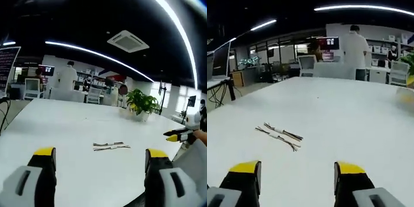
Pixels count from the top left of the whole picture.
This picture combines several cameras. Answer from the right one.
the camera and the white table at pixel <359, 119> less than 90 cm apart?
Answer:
yes
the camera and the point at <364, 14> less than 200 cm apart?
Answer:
no
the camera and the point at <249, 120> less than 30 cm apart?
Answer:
no
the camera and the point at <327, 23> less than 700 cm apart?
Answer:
yes
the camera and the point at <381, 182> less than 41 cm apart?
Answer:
yes
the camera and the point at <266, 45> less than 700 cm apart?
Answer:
yes
